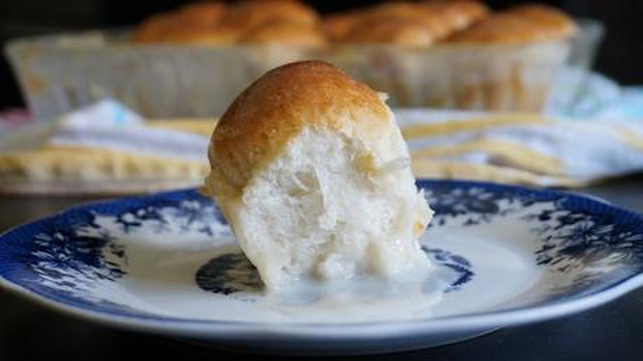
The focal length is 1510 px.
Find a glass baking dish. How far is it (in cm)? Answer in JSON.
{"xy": [236, 66], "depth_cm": 87.9}
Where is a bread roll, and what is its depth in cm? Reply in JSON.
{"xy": [318, 179], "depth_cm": 49.6}
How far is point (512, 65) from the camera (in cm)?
84.1
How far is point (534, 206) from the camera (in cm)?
58.4
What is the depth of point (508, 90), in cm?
84.9
